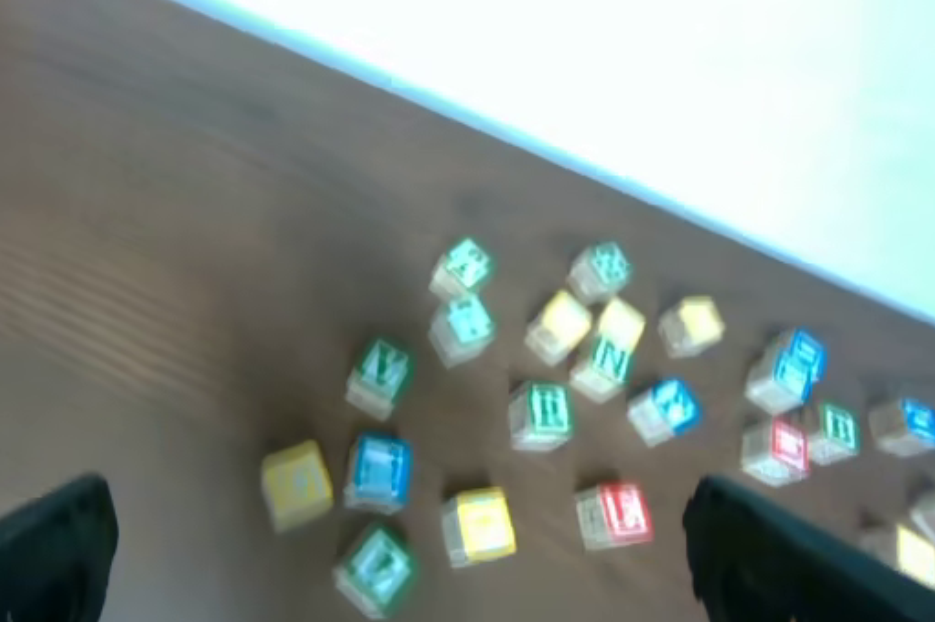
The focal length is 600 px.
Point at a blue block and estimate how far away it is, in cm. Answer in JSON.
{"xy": [379, 469], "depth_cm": 33.1}
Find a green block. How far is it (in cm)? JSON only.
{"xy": [377, 560], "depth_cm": 30.8}
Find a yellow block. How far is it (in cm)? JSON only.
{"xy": [295, 483], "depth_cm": 31.7}
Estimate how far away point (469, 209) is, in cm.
49.2
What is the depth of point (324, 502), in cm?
32.0
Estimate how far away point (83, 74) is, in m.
0.461
